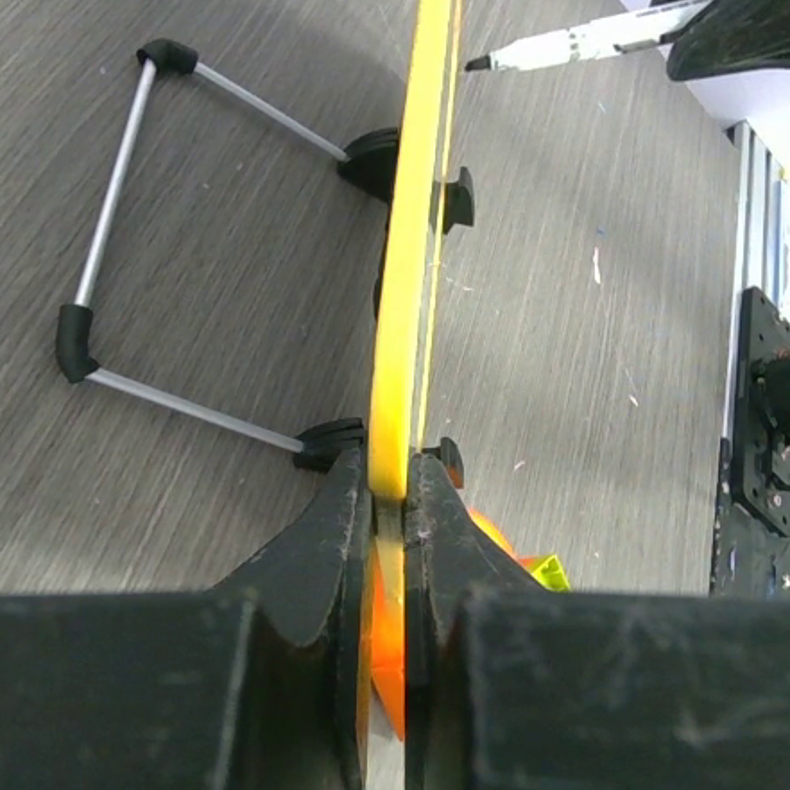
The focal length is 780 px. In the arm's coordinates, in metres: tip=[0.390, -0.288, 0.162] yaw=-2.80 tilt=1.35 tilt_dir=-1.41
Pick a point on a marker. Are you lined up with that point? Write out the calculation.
Marker: at (611, 36)
Going straight down, the gripper lands at: (123, 572)
Gap right in the image ~ 0.050 m
Gap up in the image ~ 0.119 m
Image right, in the arm's axes = (cos(yaw), sin(yaw)) = (cos(-2.80), sin(-2.80)) = (-0.942, -0.335)
Image up, in the arm's axes = (-sin(yaw), cos(yaw)) = (0.335, -0.942)
Move = gap right * image right + gap up * image up = 0.050 * (-0.942, -0.335) + 0.119 * (0.335, -0.942) = (-0.007, -0.129) m
Target = tip + move = (0.390, -0.288) + (-0.007, -0.129) = (0.383, -0.417) m
Length of the move = sqrt((-0.007)**2 + (-0.129)**2) = 0.129 m
Lined up (within 0.02 m)? 0.129 >= 0.02, so no
